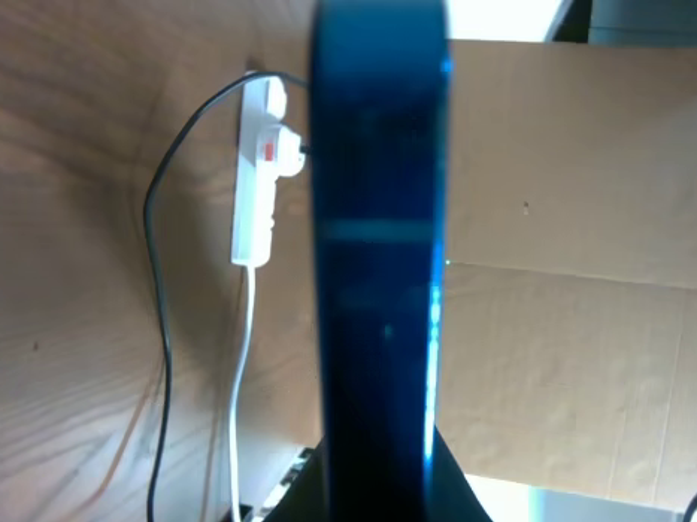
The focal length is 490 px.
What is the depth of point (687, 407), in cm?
85.4
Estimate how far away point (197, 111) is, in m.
0.422
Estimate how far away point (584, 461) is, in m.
0.900
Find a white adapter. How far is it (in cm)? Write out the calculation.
Pixel: (270, 158)
Endpoints: (264, 263), (276, 77)
Size in pixels = sqrt((276 - 264)**2 + (263 - 77)**2) = 186 px
Real size ~ 20.2 cm
Distance = focal length * real size / size in pixels = 490 * 20.2 / 186 = 53.2 cm
